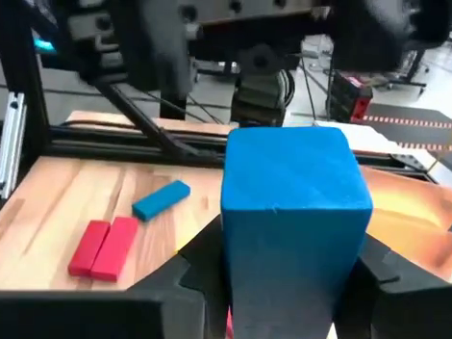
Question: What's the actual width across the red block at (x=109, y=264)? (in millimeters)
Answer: 32 millimetres.

